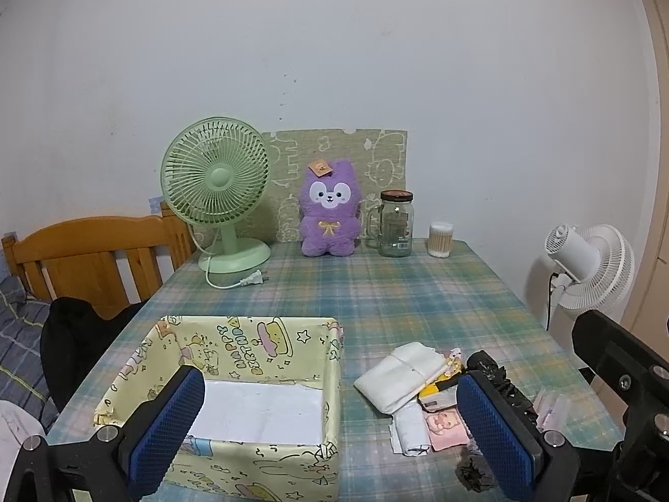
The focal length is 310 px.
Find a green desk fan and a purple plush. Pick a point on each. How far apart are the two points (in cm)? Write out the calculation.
Green desk fan: at (214, 174), depth ≈ 50.2 cm
Purple plush: at (329, 199), depth ≈ 65.9 cm
Gap in the image plane ≈ 20.5 cm
Depth gap = 65.9 − 50.2 = 15.7 cm
Distance = √(gap in the image plane² + depth gap²) = √(20.5² + 15.7²) = 25.8 cm
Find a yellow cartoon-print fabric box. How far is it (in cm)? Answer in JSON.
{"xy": [250, 350], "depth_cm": 31.6}
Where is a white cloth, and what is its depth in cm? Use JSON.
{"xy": [414, 365], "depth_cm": 31.2}
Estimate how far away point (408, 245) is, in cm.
67.7
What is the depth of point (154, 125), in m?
0.64
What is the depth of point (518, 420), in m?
0.07
